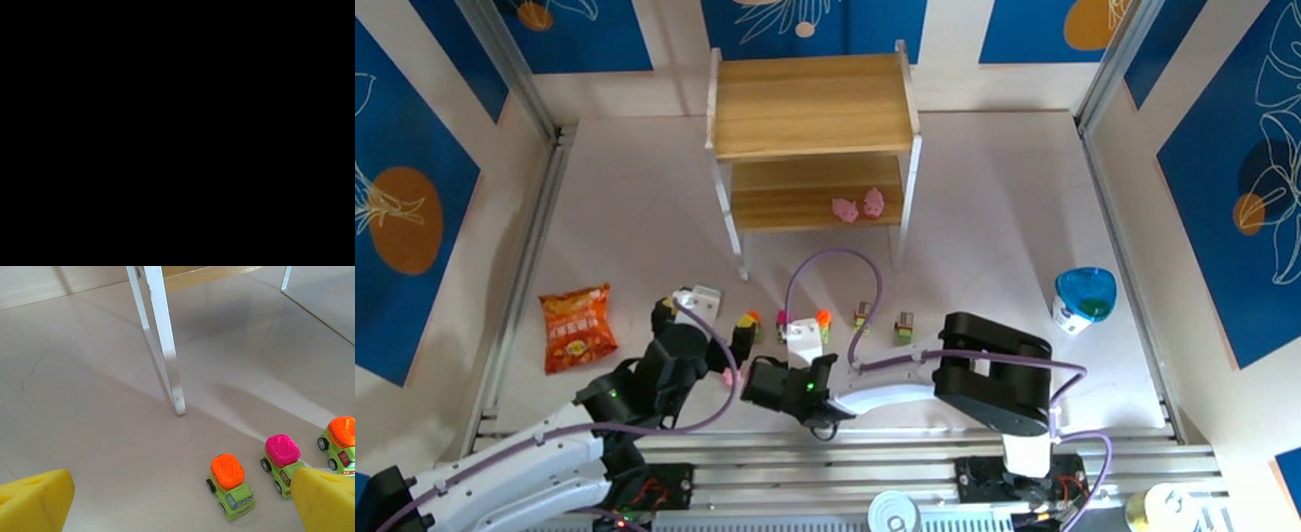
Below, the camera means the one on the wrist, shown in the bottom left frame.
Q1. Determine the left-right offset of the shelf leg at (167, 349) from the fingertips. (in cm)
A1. left: 1.2

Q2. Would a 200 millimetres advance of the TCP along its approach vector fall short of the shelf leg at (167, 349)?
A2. No.

